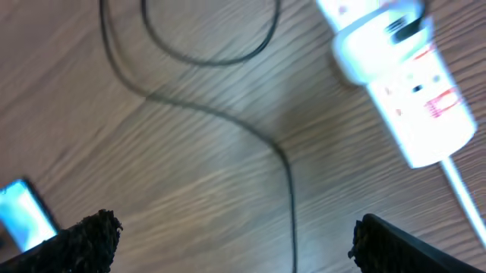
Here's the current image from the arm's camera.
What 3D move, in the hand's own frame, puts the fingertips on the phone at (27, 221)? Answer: Left: 30.5 cm, down: 18.5 cm, forward: 19.2 cm.
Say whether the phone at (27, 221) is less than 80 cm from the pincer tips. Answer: Yes.
